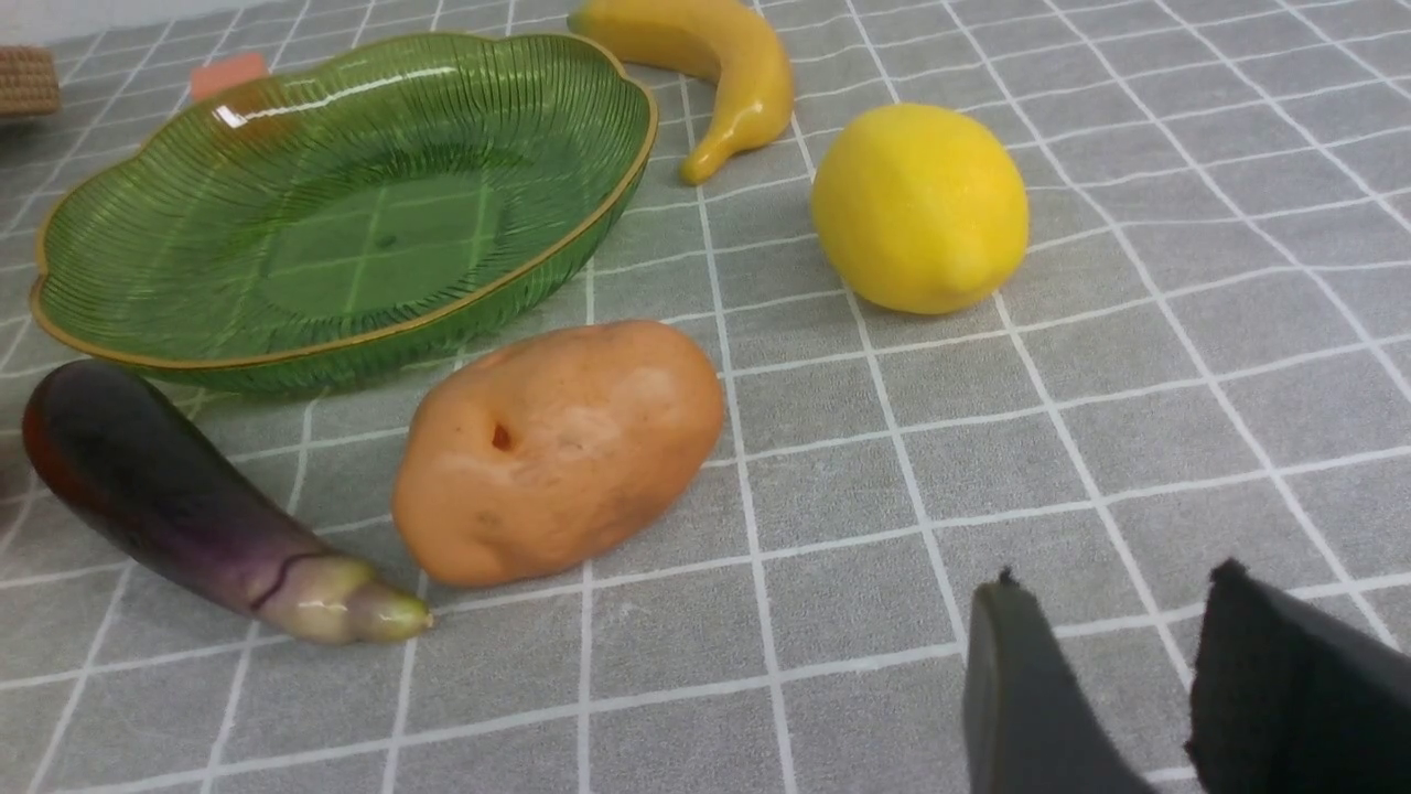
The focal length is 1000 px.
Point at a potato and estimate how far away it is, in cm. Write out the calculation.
Pixel: (566, 431)
Endpoints: (395, 523), (715, 375)
Size in the image = sqrt((715 - 395)^2 + (523 - 375)^2) = 353 px
Actual size: about 9.1 cm
Distance from the camera = focal length * actual size / size in the image = 1000 * 9.1 / 353 = 25.8 cm
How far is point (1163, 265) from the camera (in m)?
0.344
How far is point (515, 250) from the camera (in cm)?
40.8
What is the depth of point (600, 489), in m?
0.252
